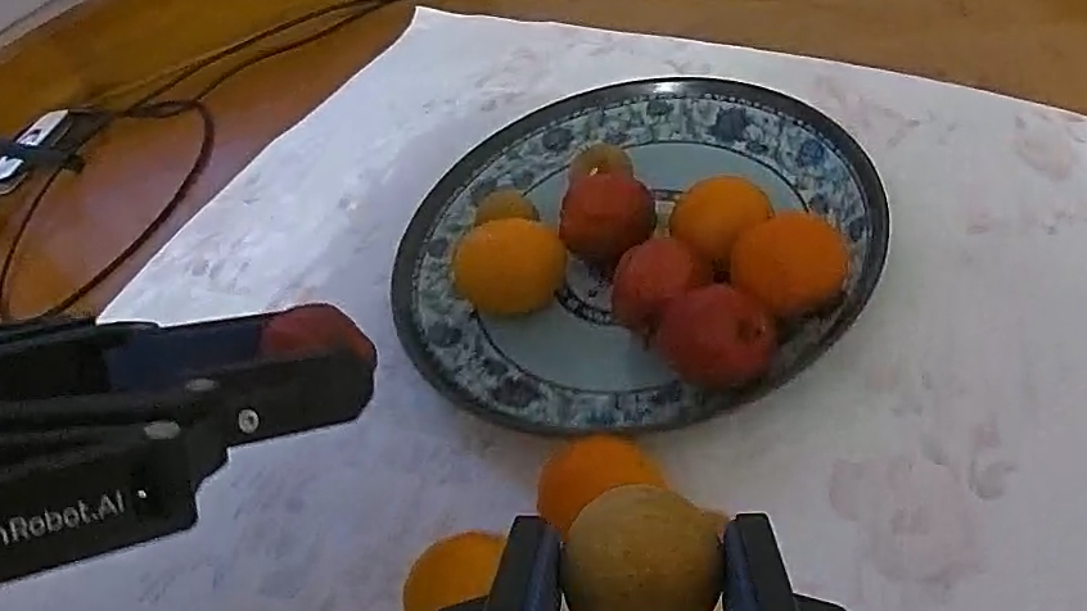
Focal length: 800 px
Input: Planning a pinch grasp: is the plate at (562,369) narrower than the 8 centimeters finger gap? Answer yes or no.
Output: no
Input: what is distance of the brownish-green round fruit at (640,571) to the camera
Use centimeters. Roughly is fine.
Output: Looks like 11 centimeters.
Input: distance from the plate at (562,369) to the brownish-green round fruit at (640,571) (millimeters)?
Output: Somewhere around 149 millimeters.
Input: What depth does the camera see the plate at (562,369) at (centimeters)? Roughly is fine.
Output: 26 centimeters from the camera.
